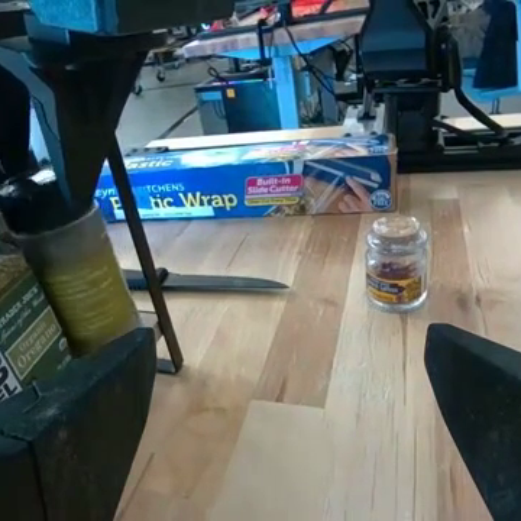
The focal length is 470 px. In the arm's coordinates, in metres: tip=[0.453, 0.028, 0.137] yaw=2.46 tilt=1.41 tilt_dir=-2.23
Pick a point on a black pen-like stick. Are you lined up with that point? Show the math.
Black pen-like stick: at (204, 282)
Spot straight below the gripper: below the picture
Gap right in the picture ≈ -0.063 m
Gap up in the picture ≈ 0.249 m
Picture right, in the arm's axes = (cos(yaw), sin(yaw)) = (cos(2.46), sin(2.46)) = (-0.777, 0.630)
Picture up, in the arm's axes = (-sin(yaw), cos(yaw)) = (-0.630, -0.777)
Move = gap right · picture right + gap up · picture up = -0.063 · (-0.777, 0.630) + 0.249 · (-0.630, -0.777) = (-0.108, -0.233) m
Goal = tip + move = (0.453, 0.028) + (-0.108, -0.233) = (0.345, -0.205) m
Length of the move = √((-0.108)² + (-0.233)²) = 0.257 m
Lined up (within 0.02 m)? 0.257 ≥ 0.02, so no
